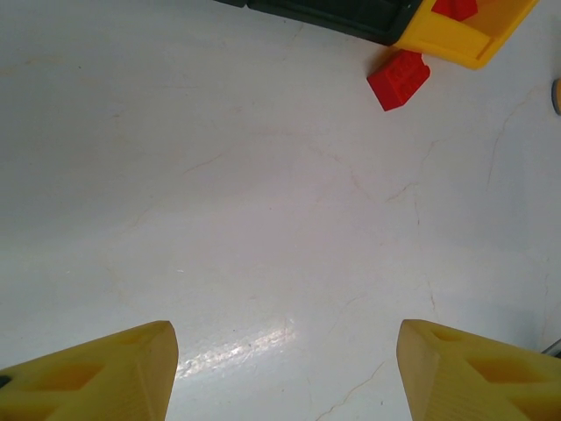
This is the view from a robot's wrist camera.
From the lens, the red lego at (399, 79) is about 0.269m away.
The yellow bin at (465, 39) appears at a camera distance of 0.280m.
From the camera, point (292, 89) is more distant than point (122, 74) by 0.057m.
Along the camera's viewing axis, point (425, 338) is 0.077m out.
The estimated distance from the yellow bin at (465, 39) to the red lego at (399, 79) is 0.071m.
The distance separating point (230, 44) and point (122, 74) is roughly 0.070m.
